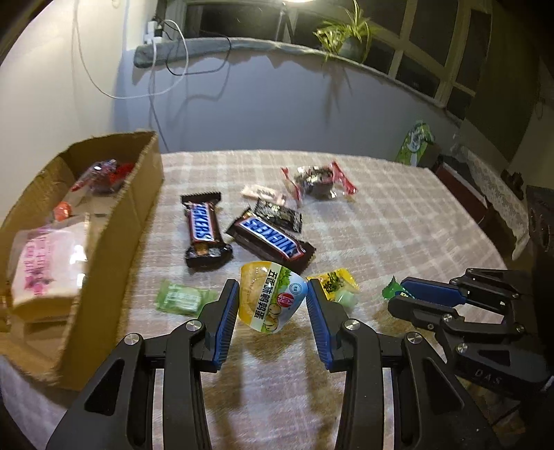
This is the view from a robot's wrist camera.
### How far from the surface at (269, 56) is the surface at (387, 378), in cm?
75.3cm

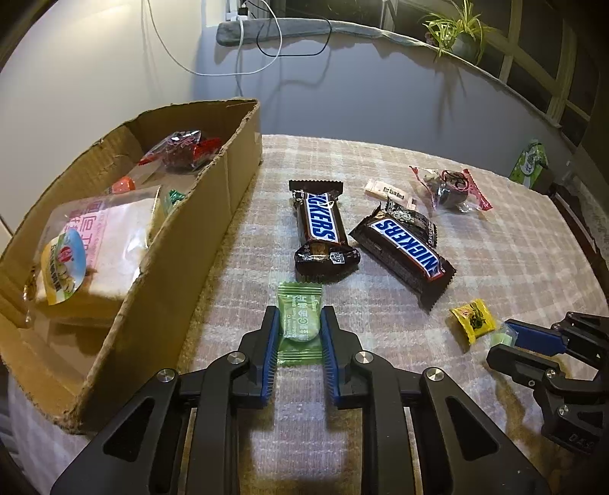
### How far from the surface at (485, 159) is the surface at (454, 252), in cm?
79.5cm

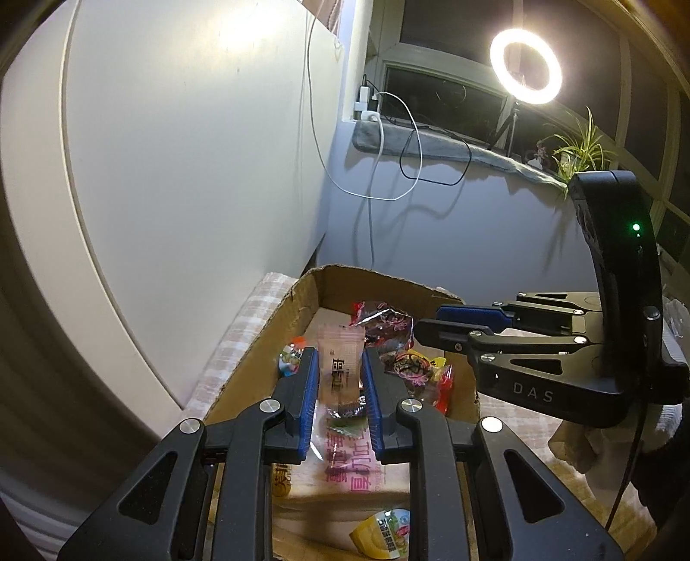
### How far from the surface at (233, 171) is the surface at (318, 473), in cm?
26.4cm

